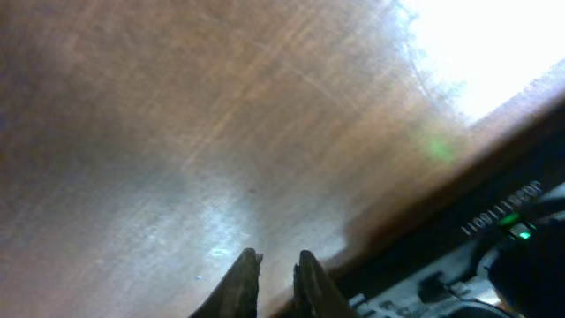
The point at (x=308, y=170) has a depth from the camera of 15.3 centimetres.
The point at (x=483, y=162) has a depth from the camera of 16.6 centimetres.
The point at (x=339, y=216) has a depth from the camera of 17.7 centimetres.
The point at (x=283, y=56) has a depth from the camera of 11.6 centimetres.
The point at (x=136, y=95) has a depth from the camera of 11.7 centimetres.
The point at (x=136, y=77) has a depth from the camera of 11.3 centimetres.
